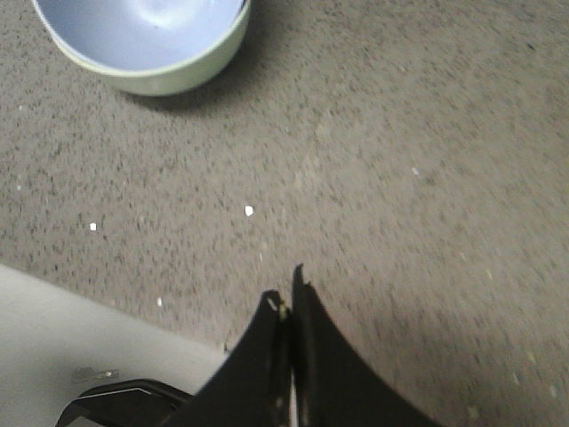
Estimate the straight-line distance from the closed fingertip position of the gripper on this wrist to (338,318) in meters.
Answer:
0.141

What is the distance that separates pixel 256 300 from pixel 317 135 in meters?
0.117

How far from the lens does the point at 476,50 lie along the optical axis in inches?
12.20

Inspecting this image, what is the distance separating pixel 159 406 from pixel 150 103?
0.657 ft

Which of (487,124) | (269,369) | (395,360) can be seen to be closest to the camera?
(269,369)

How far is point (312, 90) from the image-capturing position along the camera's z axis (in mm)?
309

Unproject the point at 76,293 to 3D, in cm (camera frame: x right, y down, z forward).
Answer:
(-12.9, 5.4, 26.9)

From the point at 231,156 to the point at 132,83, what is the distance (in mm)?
75

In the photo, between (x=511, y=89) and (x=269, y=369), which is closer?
(x=269, y=369)

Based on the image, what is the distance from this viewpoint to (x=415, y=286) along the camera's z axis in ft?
0.833

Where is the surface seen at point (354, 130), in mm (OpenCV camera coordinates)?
(45, -50, 294)

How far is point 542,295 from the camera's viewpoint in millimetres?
247

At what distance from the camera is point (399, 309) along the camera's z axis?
0.250 meters

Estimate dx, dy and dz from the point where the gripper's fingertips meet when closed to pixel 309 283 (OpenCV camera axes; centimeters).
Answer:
(1.2, 1.5, 13.9)

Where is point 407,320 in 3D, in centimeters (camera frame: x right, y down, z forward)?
(6.8, 6.6, 24.7)

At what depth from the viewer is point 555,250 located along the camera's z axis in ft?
0.838

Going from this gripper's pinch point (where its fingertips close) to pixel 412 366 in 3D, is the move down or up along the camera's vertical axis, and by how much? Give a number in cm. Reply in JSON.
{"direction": "down", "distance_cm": 5.6}

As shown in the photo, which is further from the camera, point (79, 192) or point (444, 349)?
point (79, 192)

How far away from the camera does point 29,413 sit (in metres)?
0.246

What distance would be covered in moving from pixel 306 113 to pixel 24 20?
0.249m

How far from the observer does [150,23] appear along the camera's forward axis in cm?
33.1

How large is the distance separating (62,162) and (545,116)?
0.325 metres

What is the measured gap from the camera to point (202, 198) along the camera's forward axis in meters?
0.285

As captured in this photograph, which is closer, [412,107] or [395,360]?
[395,360]

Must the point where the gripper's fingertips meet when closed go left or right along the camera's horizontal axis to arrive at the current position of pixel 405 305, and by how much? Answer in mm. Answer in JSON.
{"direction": "right", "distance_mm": 67}

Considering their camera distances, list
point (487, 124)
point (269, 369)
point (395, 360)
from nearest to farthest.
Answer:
point (269, 369), point (395, 360), point (487, 124)

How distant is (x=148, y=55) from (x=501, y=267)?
10.89 inches
